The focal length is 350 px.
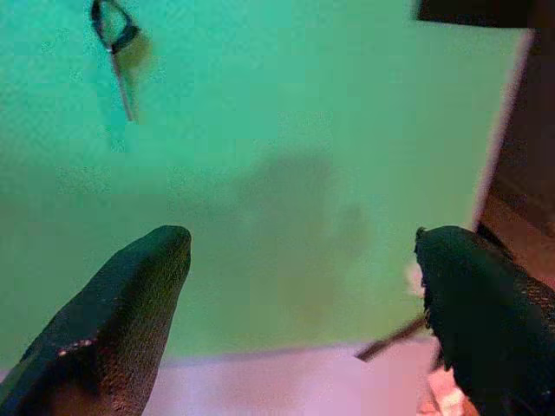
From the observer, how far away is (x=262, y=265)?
0.269 m

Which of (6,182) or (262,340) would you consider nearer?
(6,182)

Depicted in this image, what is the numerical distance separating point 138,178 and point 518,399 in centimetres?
22.4

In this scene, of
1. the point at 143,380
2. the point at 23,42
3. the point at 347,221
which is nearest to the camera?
the point at 143,380

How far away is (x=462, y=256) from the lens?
80mm

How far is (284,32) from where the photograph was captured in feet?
0.650

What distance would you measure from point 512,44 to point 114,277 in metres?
0.242

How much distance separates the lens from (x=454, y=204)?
0.253 m

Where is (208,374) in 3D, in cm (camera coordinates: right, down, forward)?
(-6.4, 16.0, 32.7)

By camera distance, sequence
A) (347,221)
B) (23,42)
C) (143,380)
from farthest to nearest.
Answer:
(347,221) > (23,42) > (143,380)

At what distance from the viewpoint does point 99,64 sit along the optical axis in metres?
0.200

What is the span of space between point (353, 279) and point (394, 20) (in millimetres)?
184

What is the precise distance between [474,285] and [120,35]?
205 mm

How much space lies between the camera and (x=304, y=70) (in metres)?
0.208

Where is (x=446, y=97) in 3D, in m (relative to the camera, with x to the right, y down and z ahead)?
(0.105, -0.066, 0.218)

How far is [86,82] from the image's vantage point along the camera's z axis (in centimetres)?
20.4

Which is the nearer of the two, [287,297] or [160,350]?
[160,350]

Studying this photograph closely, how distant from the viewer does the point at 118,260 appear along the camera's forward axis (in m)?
0.077

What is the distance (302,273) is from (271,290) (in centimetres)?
2.9

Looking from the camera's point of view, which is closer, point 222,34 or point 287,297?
point 222,34

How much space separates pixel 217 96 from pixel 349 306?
19.6 centimetres

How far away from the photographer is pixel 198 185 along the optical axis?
23.7cm

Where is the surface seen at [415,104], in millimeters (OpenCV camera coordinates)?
(86, -62, 219)
